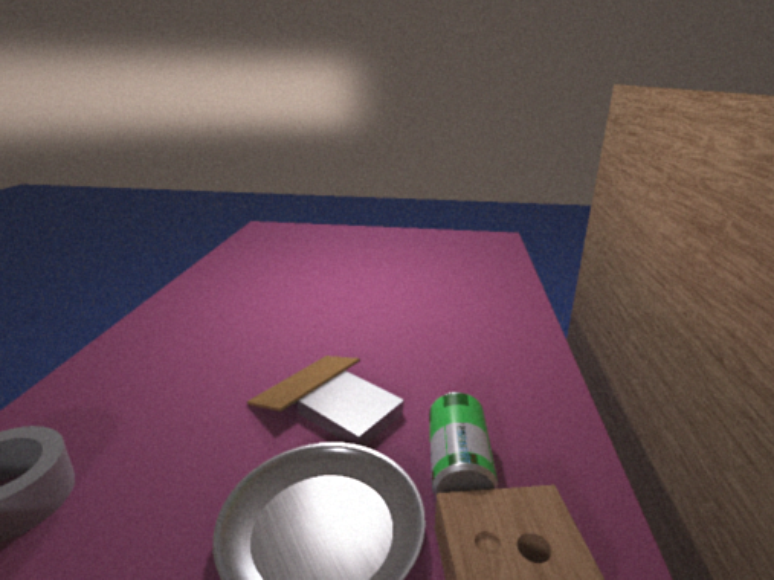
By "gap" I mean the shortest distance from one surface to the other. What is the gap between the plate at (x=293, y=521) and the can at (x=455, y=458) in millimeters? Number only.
13
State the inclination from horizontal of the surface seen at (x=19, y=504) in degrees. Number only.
90
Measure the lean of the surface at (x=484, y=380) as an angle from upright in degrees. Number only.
90
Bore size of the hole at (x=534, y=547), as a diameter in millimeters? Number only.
28
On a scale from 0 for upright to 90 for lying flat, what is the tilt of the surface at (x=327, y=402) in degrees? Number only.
90
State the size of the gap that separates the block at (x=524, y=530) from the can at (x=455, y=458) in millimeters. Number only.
7
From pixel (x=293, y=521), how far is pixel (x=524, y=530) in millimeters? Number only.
221
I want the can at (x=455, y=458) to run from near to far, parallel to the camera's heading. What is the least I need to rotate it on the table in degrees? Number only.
3
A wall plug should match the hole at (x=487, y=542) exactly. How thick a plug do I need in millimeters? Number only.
22
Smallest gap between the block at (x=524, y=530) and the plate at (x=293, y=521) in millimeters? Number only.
11
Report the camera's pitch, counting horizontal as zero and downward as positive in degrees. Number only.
24
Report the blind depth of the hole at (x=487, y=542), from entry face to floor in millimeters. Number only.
3
